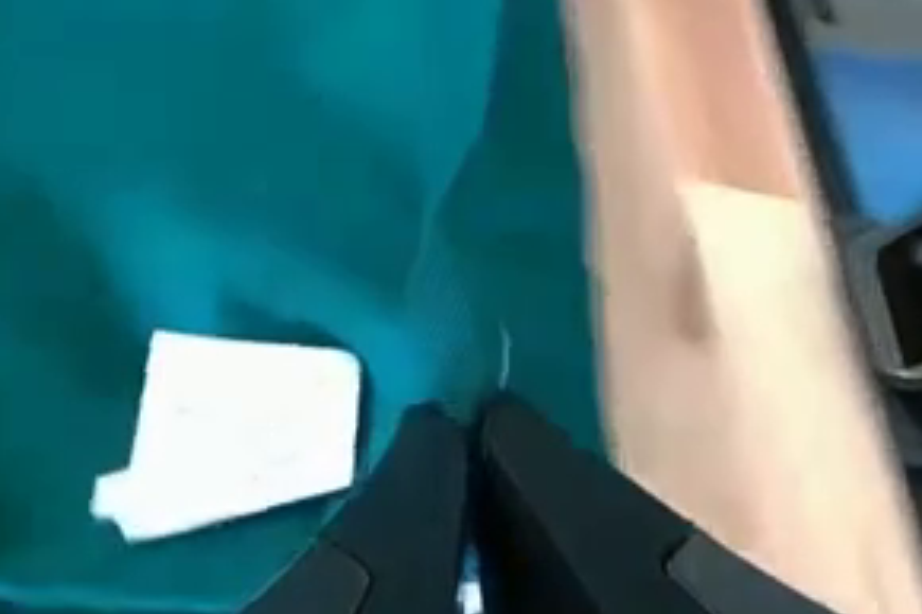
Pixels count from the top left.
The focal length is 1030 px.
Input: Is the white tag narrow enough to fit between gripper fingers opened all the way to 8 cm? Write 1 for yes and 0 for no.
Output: 1
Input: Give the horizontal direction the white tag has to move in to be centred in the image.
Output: Right
